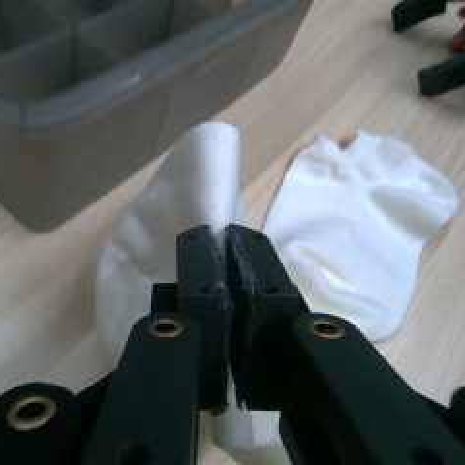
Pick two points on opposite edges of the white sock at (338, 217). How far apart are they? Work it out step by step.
Real size ~ 8.5 cm
Edges: (279, 188), (418, 256)
Apparent size = sqrt((418 - 279)**2 + (256 - 188)**2) = 155 px
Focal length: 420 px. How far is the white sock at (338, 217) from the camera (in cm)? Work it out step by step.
Depth = focal length * real size / apparent size = 420 * 8.5 / 155 = 23.0 cm
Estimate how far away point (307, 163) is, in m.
0.245
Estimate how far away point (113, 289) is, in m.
0.161
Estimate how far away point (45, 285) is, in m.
0.179
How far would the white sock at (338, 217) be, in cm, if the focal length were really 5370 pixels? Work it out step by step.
Depth = focal length * real size / apparent size = 5370 * 8.5 / 155 = 294.5 cm
